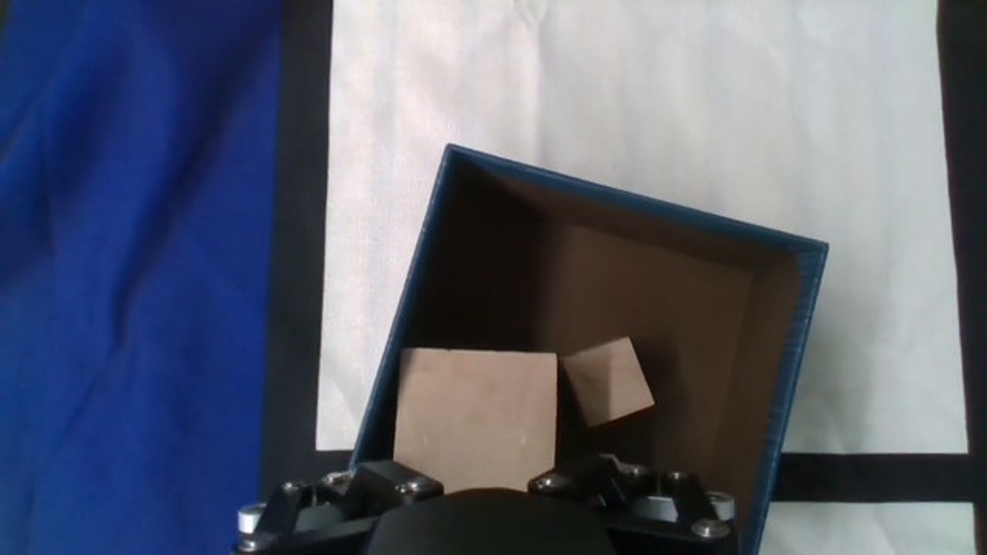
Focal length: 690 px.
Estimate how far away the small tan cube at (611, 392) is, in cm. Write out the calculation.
Actual size ≈ 3.0 cm
Edges: (594, 348), (621, 417)
Size in pixels = √((621 - 594)² + (417 - 348)²) = 74 px
Distance = focal length · actual size / size in pixels = 690 · 3.0 / 74 = 28.0 cm
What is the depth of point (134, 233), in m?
0.33
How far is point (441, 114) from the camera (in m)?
0.34
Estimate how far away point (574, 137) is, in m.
0.34
